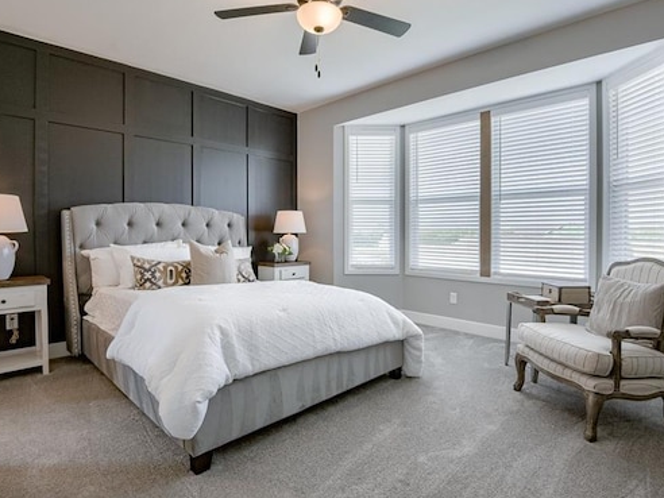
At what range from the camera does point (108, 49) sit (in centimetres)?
361

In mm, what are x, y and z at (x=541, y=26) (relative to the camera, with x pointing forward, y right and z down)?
(3271, 1688, -1794)

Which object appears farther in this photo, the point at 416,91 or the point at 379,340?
the point at 416,91

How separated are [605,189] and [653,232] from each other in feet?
2.10

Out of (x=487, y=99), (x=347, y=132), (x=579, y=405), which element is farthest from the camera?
(x=347, y=132)

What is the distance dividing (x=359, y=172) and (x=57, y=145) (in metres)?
3.27

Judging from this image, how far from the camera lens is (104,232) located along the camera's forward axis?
12.0ft

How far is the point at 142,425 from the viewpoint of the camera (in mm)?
2350

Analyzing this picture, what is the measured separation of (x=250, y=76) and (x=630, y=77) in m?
3.47

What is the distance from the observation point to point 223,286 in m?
2.99

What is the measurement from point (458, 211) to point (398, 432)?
301 centimetres

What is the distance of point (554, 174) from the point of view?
4.00 meters

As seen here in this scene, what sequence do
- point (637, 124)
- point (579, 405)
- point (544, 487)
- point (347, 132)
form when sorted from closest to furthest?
1. point (544, 487)
2. point (579, 405)
3. point (637, 124)
4. point (347, 132)

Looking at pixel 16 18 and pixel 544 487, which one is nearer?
pixel 544 487

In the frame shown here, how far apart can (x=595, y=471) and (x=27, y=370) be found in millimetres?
3924

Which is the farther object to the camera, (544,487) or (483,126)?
(483,126)

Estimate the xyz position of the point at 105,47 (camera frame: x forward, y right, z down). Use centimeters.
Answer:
(358, -204, -181)

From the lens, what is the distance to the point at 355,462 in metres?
2.01

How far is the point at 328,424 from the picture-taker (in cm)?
240

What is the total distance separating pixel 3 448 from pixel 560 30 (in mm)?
4703

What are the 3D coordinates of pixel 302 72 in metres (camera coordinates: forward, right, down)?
(4.17, -0.30, -1.83)

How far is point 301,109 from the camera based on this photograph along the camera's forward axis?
5.52 meters

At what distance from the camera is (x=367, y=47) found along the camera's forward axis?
3.62 meters
